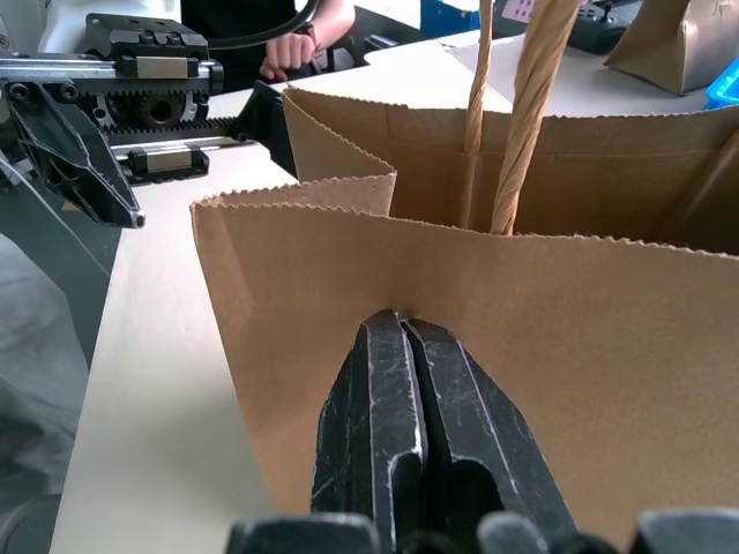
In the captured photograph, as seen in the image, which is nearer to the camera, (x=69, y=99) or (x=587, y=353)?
(x=587, y=353)

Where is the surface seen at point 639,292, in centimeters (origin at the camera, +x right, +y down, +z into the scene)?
(5.2, 0.3, 8.6)

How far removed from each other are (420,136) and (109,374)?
0.715 feet

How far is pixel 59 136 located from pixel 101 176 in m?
0.027

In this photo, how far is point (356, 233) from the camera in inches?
3.94

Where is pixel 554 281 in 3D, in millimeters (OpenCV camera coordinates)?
(38, 1, 90)

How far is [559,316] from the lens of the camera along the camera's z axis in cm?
9.4

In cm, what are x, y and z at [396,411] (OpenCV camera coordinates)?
(0.4, 1.8, 6.2)

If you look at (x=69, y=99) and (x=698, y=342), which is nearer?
(x=698, y=342)

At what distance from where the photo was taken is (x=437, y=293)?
100 mm

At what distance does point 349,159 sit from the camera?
4.97 inches

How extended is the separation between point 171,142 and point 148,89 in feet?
0.072

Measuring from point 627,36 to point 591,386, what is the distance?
594 millimetres

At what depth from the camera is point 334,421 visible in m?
0.064

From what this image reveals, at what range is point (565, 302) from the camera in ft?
0.303

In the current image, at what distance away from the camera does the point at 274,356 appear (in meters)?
0.124

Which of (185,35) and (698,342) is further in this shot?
(185,35)

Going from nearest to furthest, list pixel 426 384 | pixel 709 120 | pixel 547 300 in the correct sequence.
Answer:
1. pixel 426 384
2. pixel 547 300
3. pixel 709 120

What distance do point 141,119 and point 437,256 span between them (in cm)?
14.8

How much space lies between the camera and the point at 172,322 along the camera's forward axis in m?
0.280

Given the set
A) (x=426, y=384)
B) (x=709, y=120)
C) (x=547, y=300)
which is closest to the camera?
(x=426, y=384)

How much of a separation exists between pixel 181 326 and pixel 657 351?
0.831ft

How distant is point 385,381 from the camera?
0.067 m
